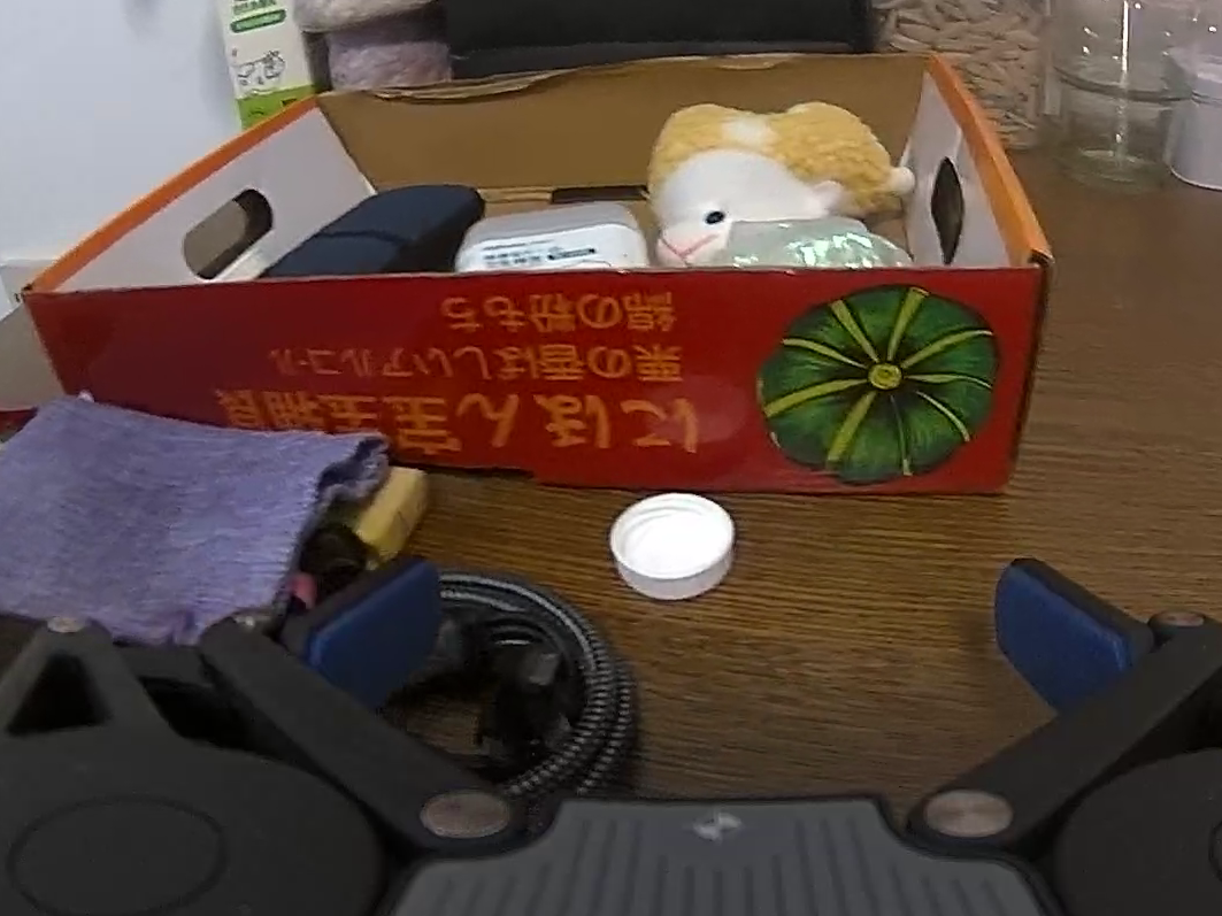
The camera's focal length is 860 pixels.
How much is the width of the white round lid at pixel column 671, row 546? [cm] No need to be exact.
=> ~3 centimeters.
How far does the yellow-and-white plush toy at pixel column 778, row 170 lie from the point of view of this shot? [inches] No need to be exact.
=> ~12 inches.
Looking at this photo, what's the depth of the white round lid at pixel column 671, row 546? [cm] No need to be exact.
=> ~21 centimeters.
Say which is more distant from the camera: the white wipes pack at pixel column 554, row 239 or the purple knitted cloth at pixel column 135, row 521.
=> The white wipes pack.
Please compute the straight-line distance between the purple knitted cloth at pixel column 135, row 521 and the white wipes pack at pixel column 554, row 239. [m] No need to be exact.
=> ~0.16 meters.
